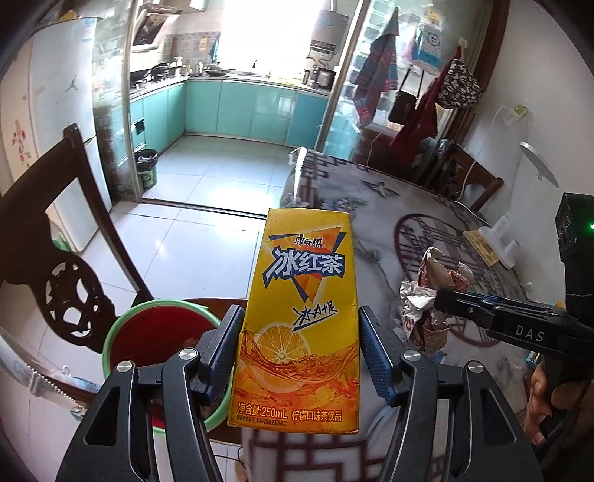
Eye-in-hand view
pixel (271, 104) to pixel (134, 142) dist (feet): 4.8
lens-to-pixel (457, 203) distance (feet): 2.6
pixel (134, 142) range from camera (feet): 4.6
pixel (439, 217) z-depth (feet): 2.1
pixel (388, 97) or pixel (271, 104) in front: pixel (388, 97)
pixel (253, 56) distance to camera (feet): 6.5
pixel (192, 174) distance from lens (feet): 5.8
